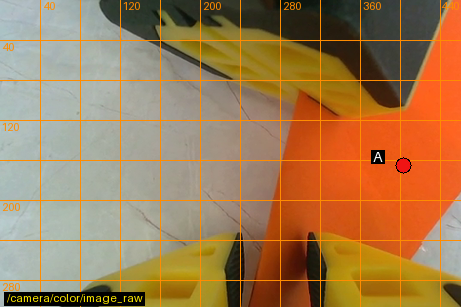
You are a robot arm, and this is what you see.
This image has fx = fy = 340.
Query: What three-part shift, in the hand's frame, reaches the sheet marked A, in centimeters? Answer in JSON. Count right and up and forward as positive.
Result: {"right_cm": 4.9, "up_cm": 0.1, "forward_cm": 4.0}
